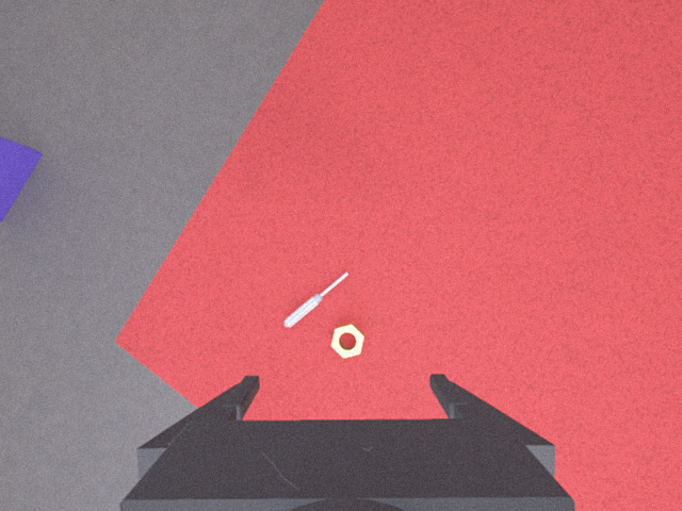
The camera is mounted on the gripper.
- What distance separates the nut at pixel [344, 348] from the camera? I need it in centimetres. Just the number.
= 39
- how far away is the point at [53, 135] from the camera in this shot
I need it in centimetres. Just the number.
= 163
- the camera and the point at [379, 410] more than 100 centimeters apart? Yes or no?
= No
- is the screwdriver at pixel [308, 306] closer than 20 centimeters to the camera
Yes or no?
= No
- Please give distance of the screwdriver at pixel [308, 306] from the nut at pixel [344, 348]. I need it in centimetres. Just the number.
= 8
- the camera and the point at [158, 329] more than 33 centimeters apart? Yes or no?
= Yes
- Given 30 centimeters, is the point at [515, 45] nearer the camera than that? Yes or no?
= No
